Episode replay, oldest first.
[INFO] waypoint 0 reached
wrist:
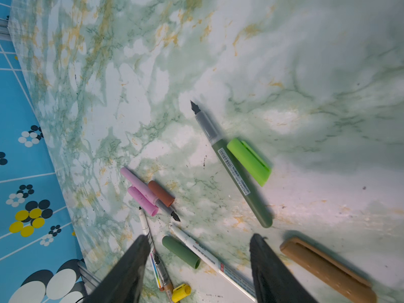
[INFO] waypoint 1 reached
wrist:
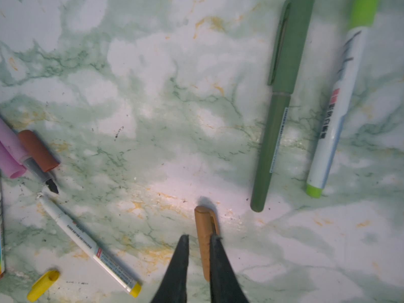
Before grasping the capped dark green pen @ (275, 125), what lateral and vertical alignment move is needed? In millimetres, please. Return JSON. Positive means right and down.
{"right_mm": 53, "down_mm": -48}

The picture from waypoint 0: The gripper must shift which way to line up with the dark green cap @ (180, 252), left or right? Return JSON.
{"result": "left"}

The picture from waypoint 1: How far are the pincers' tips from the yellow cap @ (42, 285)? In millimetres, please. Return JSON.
{"result_mm": 199}

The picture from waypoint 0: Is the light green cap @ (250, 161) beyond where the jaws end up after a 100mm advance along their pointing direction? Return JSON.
{"result": false}

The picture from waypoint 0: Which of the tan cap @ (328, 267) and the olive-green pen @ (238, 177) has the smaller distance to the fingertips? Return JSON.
{"result": "olive-green pen"}

